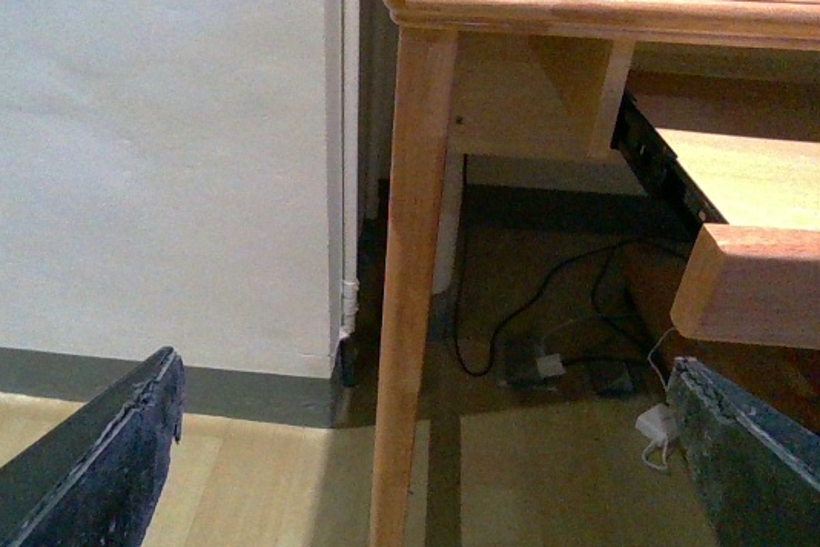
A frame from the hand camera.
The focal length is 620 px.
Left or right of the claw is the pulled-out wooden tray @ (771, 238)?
right
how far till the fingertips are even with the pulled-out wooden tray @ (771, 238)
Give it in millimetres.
128
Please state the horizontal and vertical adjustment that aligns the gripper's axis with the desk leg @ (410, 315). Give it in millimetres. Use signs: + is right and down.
25, 234
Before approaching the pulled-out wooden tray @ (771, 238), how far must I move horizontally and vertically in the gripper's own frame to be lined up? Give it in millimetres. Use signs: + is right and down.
147, 46
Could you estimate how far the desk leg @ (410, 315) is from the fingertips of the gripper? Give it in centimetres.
40.8
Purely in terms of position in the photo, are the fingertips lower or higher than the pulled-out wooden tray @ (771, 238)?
lower
